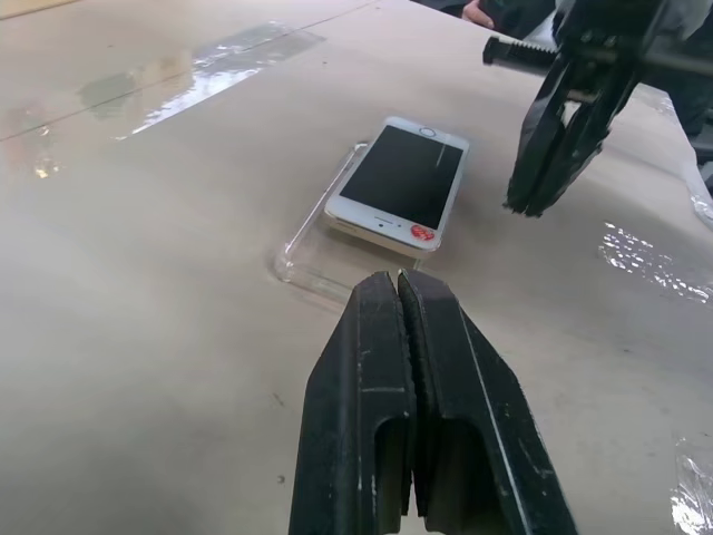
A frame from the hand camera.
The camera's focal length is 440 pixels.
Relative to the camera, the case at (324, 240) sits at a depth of 205 millimetres.
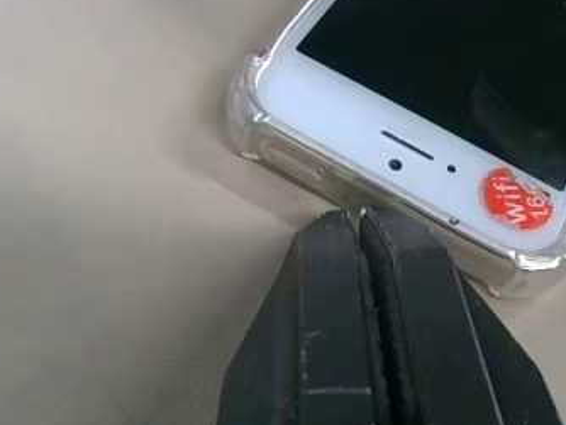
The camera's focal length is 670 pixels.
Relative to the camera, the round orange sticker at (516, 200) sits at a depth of 105 millimetres.
